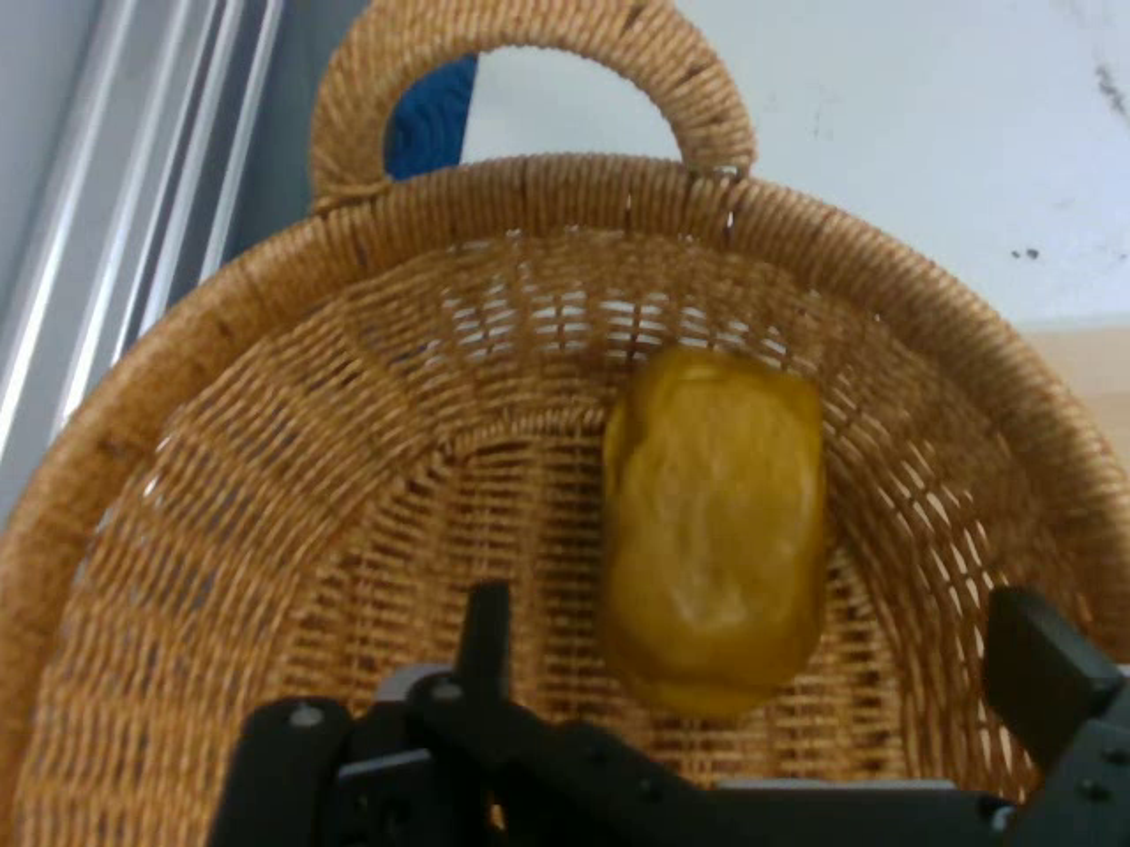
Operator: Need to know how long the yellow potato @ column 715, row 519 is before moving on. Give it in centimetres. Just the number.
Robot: 8.8
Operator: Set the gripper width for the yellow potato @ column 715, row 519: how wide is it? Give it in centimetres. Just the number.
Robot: 5.2
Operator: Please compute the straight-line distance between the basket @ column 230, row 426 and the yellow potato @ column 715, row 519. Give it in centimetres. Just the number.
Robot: 13.5
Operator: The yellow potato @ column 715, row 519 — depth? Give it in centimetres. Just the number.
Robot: 24.6
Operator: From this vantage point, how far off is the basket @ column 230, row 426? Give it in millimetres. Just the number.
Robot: 291
